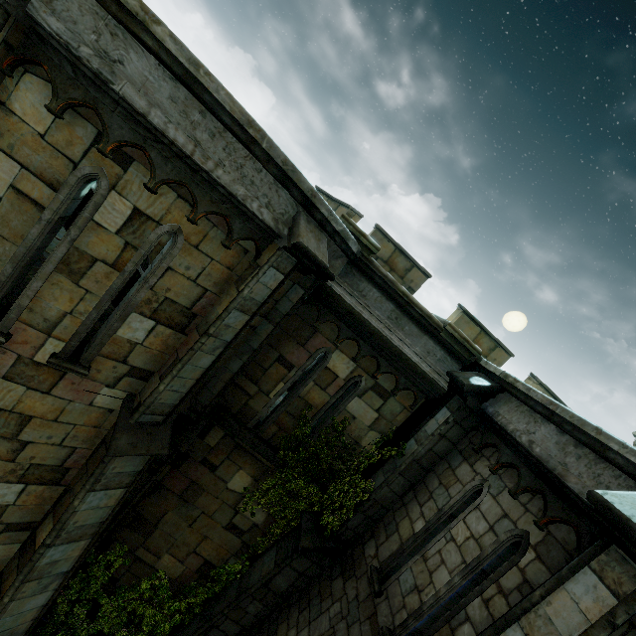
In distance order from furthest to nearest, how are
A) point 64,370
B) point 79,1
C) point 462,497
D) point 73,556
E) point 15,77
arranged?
point 73,556 → point 462,497 → point 64,370 → point 15,77 → point 79,1

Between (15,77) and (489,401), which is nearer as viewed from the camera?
(15,77)

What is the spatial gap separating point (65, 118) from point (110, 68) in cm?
84

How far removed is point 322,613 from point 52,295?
695 centimetres

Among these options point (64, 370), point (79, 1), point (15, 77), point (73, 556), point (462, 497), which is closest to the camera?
point (79, 1)

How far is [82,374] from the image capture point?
4.63 metres

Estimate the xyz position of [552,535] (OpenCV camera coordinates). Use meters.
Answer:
(2.91, 2.70, 3.95)

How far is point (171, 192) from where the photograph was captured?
13.4 ft

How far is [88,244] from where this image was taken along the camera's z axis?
4051 millimetres

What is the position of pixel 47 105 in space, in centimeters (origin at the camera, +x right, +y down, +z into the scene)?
(-292, -228, 342)

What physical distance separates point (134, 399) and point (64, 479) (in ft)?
6.30

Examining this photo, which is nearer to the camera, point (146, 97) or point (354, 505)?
point (146, 97)

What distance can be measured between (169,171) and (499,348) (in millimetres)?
10673

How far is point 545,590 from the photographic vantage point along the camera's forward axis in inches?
127

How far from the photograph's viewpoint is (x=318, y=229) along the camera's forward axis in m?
5.10

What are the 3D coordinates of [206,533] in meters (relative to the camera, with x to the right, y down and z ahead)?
(-2.56, 4.92, 7.27)

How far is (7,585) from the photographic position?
5.44 m

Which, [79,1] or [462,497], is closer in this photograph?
[79,1]

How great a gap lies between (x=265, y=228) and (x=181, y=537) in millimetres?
7204

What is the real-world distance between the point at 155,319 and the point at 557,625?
5.85 meters

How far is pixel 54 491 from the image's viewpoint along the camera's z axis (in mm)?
5516

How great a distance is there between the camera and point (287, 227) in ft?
15.6

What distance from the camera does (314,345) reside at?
6.76 meters
